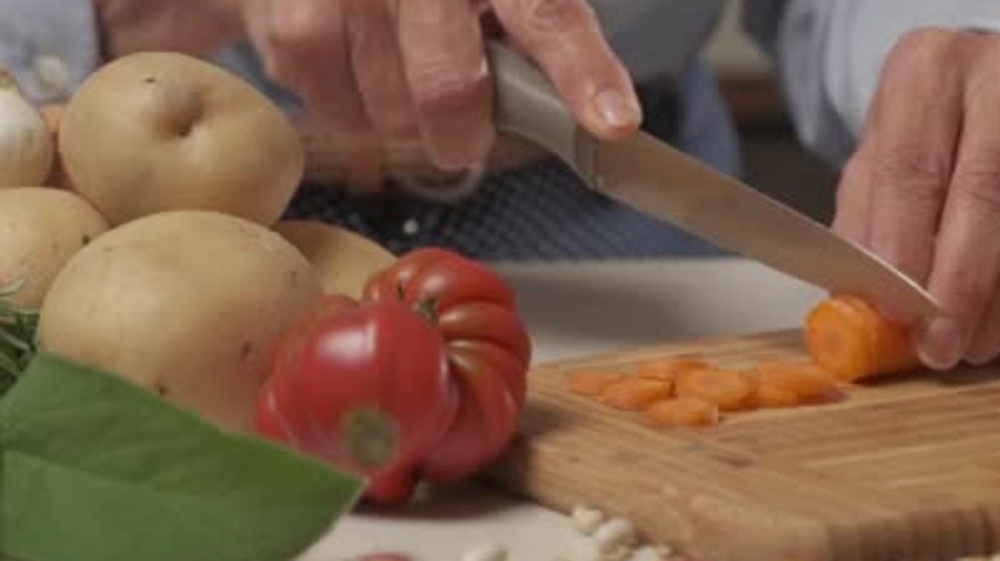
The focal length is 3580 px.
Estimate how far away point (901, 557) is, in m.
1.000
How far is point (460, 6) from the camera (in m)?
1.157
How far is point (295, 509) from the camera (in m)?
0.964
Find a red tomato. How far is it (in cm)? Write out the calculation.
Pixel: (467, 352)
Endpoints: (440, 250), (495, 460)
Size in the image = sqrt((495 - 440)^2 + (460 - 250)^2) = 217 px
True size ≈ 6.5 cm
Distance = focal length * true size / size in the image = 3580 * 6.5 / 217 = 107.2 cm
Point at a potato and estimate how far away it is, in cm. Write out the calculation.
Pixel: (183, 307)
Endpoints: (43, 307), (310, 307)
Size in the image = 310 - 43 = 267 px
True size ≈ 7.8 cm
Distance = focal length * true size / size in the image = 3580 * 7.8 / 267 = 104.6 cm
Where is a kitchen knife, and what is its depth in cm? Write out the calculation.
Pixel: (697, 195)
Endpoints: (492, 76), (931, 315)
Size in the image = sqrt((931 - 492)^2 + (315 - 76)^2) = 500 px
True size ≈ 16.2 cm
Distance = focal length * true size / size in the image = 3580 * 16.2 / 500 = 116.0 cm
